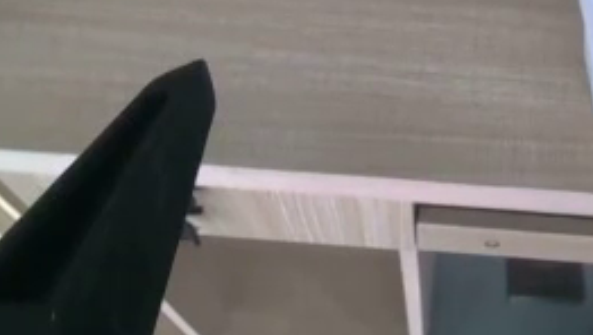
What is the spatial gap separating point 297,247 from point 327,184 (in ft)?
1.980

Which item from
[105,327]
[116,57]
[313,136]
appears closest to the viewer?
[105,327]

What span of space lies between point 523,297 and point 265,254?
38.0 centimetres

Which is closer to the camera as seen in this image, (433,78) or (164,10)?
(433,78)

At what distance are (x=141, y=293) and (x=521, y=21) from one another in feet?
1.367

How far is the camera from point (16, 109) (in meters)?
0.489

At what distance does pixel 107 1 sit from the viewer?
0.524m

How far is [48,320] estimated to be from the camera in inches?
3.32

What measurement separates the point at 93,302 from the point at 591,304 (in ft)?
3.580

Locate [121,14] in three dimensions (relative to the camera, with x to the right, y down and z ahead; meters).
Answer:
(-0.113, -0.100, 0.517)

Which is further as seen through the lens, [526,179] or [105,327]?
[526,179]

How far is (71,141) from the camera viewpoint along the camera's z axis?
0.472m

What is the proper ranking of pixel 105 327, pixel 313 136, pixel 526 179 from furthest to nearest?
pixel 313 136 > pixel 526 179 > pixel 105 327

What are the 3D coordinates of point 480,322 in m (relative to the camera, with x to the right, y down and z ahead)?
(0.265, 0.224, 1.083)

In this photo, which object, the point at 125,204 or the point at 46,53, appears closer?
the point at 125,204

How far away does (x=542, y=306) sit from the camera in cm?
107.9

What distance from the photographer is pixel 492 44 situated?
466mm

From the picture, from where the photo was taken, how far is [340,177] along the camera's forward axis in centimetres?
43.5

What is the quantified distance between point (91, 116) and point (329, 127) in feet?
0.469

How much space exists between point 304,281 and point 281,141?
1.940 feet

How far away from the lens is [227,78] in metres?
0.479

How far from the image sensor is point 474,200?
428mm

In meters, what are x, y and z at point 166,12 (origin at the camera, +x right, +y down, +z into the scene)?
(-0.084, -0.102, 0.513)
